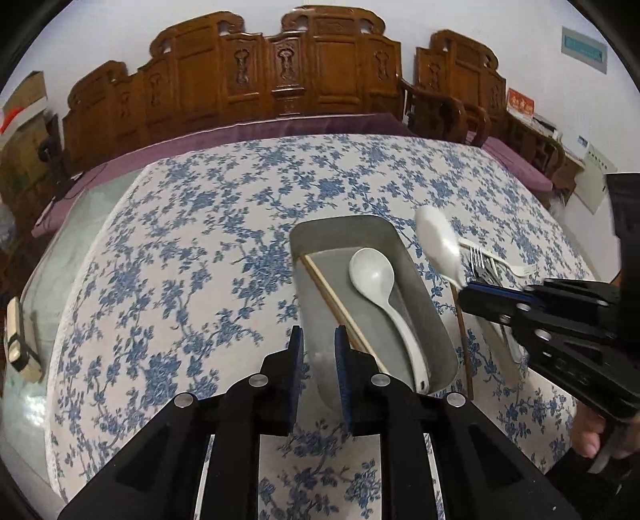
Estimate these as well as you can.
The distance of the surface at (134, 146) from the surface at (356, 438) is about 158 cm.
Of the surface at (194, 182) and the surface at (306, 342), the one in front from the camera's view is the surface at (306, 342).
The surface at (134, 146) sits 96 cm from the camera.
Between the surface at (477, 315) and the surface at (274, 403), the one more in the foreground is the surface at (274, 403).
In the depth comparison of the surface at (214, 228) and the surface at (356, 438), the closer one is the surface at (356, 438).
